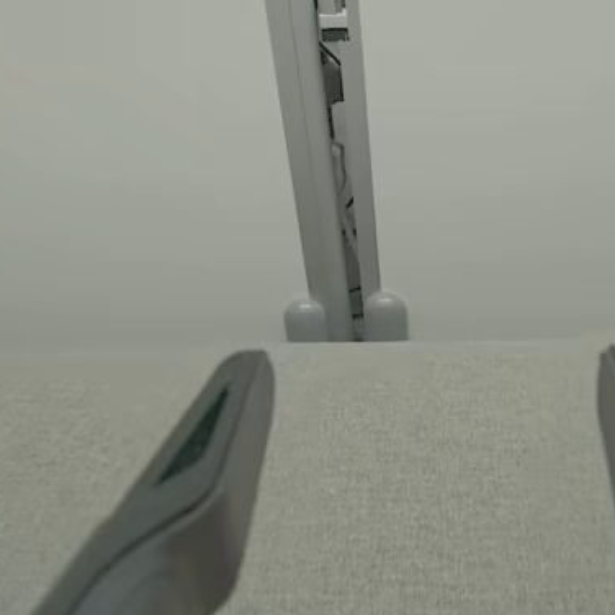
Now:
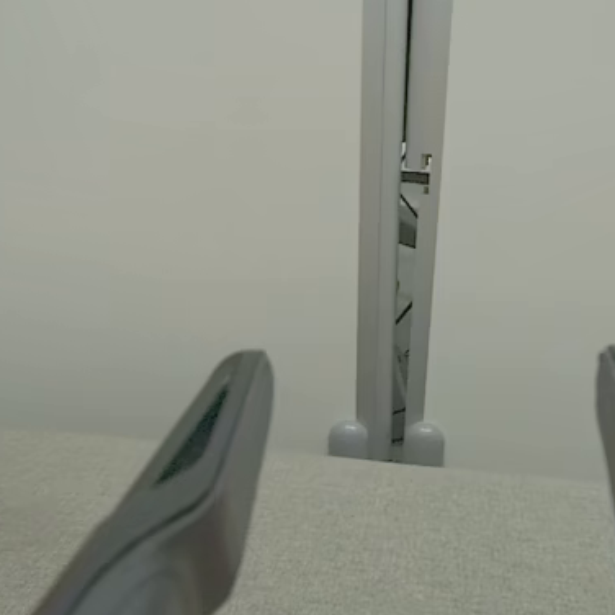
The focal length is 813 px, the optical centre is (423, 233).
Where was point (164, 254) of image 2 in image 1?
[82, 148]
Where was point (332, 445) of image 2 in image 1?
[290, 327]
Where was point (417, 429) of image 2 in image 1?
[377, 300]
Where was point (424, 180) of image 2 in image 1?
[343, 35]
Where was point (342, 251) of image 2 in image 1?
[271, 123]
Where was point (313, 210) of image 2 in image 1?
[232, 81]
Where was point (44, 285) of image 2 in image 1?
out of view
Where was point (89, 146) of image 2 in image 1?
out of view
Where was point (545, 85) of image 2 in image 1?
out of view
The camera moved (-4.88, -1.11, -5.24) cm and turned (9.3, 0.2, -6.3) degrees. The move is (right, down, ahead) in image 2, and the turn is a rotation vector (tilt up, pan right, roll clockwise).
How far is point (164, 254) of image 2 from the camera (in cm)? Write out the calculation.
Same point in image 1: (82, 148)
Lens distortion: small
With the camera's turn undone = (82, 148) rotated by (-9.3, -0.2, 6.3) degrees = (85, 243)
Disparity in x = 85 - 164 = -79 px
Pixels from centre = 85 - 423 = -338 px
Depth = (focal length * move right - pixels from centre * move ahead) / disparity = (813 * (-4.88) - (-338) * (-5.24)) / (-79) = (-3967.44 - 1771.12) / (-79) = -5738.56 / (-79) = 72.6 cm
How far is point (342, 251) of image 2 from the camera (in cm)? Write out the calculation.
Same point in image 1: (271, 123)
Lens distortion: small
With the camera's turn undone = (271, 123) rotated by (-9.3, -0.2, 6.3) degrees = (275, 239)
Disparity in x = 275 - 342 = -67 px
Pixels from centre = 275 - 423 = -148 px
Depth = (focal length * move right - pixels from centre * move ahead) / disparity = (813 * (-4.88) - (-148) * (-5.24)) / (-67) = (-3967.44 - 775.52) / (-67) = -4742.96 / (-67) = 70.8 cm
